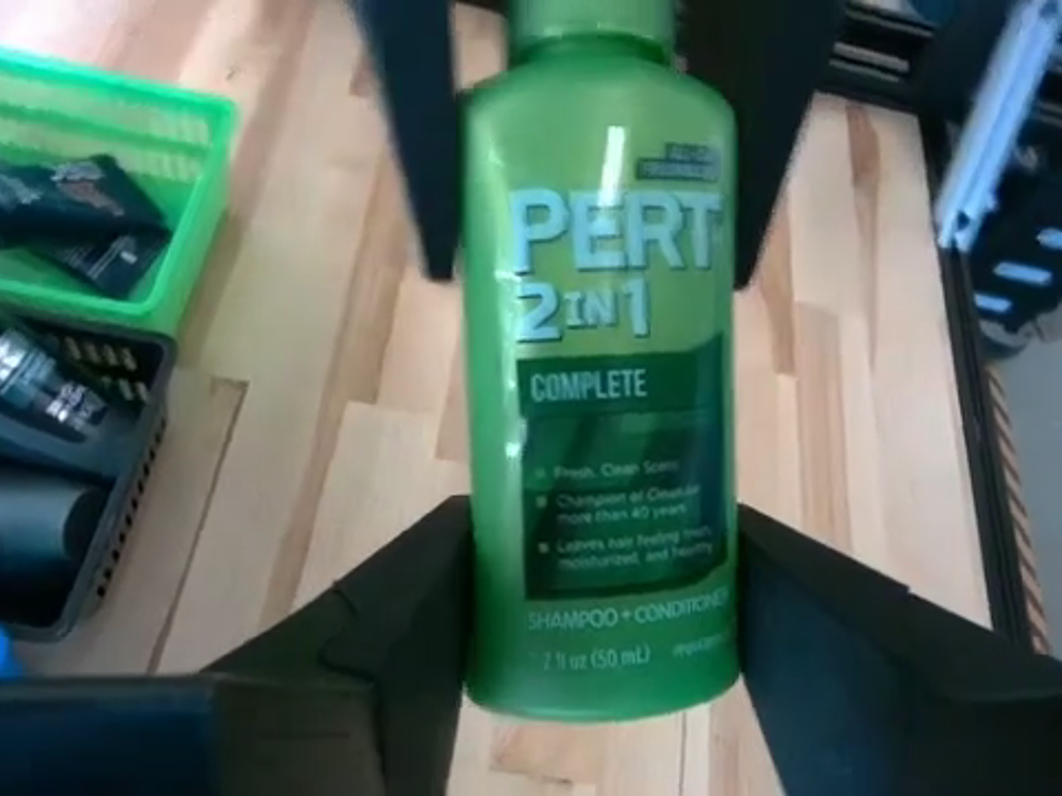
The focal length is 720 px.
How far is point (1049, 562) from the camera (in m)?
1.358
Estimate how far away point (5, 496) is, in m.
0.245
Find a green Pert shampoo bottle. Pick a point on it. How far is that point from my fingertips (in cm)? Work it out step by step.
Where the fingertips would meet: pixel (599, 530), depth ≈ 11.0 cm
Green Pert shampoo bottle: pixel (598, 357), depth ≈ 8.2 cm
Forward = object depth - fingertip depth = 8.2 - 11.0 = -2.8 cm
Right of the fingertips ≈ -0.3 cm
Down from the fingertips ≈ -2.4 cm
Straight-line distance = √(forward² + right² + down²) = √((-2.8)² + (-0.3)² + (-2.4)²) = 3.7 cm
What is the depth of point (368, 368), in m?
0.336
